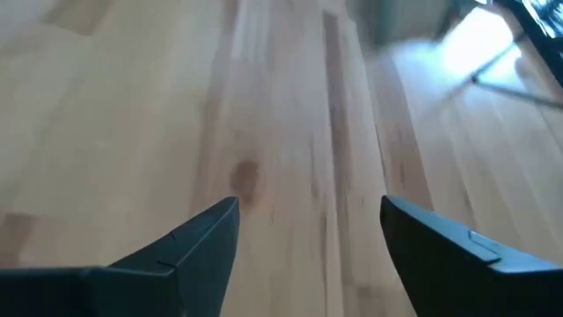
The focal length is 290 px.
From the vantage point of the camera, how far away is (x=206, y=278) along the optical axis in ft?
0.243

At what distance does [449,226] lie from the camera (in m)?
0.080

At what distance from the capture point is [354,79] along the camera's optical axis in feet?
0.893

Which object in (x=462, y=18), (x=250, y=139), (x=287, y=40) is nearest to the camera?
(x=250, y=139)

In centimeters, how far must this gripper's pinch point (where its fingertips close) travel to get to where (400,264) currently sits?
3.4

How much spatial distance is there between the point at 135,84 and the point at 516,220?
13.04 inches

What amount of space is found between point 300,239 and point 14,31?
22.0 cm

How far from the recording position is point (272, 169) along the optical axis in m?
0.194

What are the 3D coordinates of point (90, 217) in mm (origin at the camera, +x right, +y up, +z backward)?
(-100, -29, -144)

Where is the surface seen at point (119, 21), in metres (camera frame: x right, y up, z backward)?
(-0.125, 0.103, -0.210)

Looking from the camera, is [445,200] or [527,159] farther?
[527,159]

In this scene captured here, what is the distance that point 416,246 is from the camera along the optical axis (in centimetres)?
8.2

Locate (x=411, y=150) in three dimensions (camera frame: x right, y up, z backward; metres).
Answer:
(0.109, 0.009, -0.252)

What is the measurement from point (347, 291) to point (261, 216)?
0.068m

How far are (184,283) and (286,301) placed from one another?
0.110 m

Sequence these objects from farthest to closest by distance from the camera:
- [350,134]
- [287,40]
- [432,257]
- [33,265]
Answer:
[287,40], [350,134], [33,265], [432,257]

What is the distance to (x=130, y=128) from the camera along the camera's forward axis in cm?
17.4

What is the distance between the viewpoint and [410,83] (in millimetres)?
303

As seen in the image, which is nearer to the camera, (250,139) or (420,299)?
(420,299)

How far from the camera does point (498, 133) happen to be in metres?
0.315

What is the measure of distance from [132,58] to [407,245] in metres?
0.207

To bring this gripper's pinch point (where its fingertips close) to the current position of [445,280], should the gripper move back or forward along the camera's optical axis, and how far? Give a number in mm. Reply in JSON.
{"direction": "back", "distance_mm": 39}

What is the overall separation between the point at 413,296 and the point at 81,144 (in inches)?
6.98

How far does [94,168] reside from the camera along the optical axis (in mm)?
156

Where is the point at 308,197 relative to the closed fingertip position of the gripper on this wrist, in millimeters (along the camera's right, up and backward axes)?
(3, -7, -84)

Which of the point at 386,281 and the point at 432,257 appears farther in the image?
the point at 386,281

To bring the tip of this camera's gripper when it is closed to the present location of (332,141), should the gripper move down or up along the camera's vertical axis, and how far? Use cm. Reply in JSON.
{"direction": "up", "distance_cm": 3.3}
